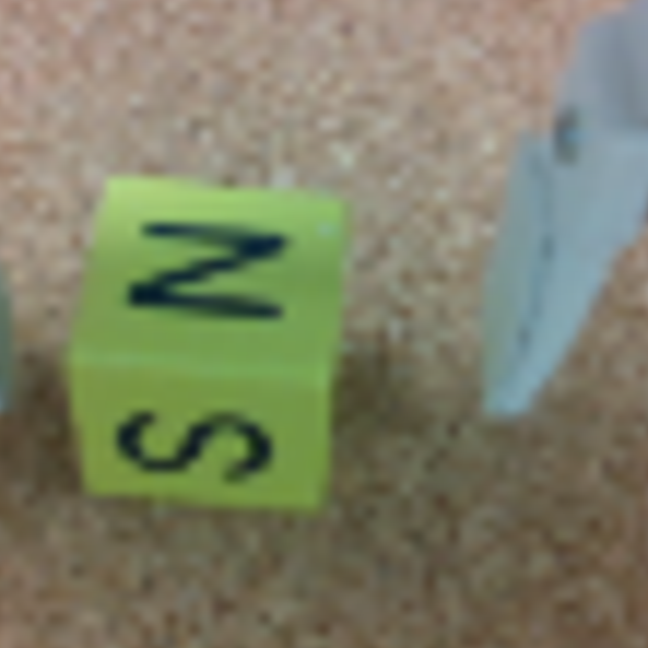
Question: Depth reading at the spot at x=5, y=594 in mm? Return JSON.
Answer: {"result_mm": 172}

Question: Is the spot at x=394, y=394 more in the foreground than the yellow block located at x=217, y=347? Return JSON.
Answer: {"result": false}

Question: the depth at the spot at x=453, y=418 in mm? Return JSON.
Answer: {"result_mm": 198}

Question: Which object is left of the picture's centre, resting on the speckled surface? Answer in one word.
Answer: Block

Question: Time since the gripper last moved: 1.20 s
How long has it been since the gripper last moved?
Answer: It has been 1.20 s since the gripper last moved.

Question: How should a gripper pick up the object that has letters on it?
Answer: Close the jaws gently on two opposite sides and lift it straight up.

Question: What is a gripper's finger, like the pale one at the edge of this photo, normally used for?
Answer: It is used for grasping and holding objects.

